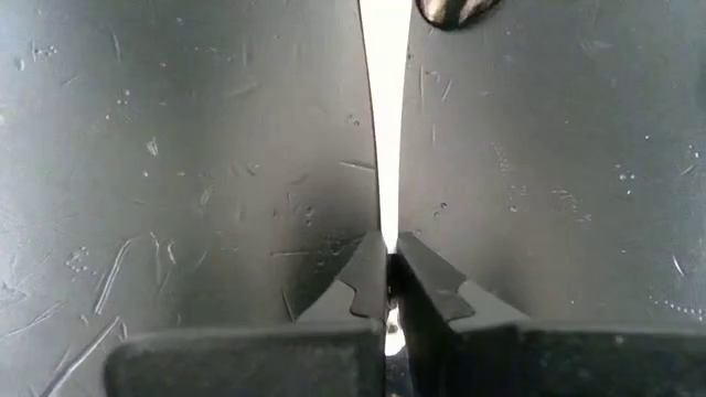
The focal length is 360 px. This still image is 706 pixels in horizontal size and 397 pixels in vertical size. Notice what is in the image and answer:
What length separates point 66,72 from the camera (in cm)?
10.1

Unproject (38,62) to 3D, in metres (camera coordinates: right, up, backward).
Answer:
(-0.089, 0.039, -0.101)

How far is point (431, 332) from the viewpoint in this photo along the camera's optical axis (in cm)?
6.5

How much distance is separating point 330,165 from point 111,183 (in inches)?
2.43

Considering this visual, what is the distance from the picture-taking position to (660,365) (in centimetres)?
3.5

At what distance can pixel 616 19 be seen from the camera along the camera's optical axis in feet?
0.37

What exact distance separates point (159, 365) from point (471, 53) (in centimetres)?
11.0

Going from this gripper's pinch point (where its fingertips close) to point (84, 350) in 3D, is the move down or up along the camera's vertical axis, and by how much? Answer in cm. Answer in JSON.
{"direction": "down", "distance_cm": 2.3}

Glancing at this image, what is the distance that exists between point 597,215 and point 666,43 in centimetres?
6.0

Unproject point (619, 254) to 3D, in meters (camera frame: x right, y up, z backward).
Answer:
(0.081, -0.017, -0.107)

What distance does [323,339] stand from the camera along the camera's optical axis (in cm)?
3.6

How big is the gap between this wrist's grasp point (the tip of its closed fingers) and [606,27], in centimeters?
10.0

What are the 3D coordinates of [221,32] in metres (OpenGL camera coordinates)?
(-0.038, 0.049, -0.105)

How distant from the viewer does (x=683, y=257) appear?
10.8 centimetres

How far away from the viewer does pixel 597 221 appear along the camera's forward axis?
10.7 centimetres

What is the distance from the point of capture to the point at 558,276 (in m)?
0.11

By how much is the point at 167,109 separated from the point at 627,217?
141 millimetres

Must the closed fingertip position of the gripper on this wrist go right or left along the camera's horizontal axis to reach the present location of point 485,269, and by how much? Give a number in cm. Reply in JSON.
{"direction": "right", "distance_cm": 2.9}

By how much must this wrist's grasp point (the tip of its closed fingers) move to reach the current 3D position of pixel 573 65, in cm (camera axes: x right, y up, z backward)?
(5.8, 6.0, -0.1)

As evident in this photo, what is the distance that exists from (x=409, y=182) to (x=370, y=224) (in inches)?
0.67

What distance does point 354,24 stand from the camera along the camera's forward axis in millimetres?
107

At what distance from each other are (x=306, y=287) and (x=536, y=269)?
6.8cm
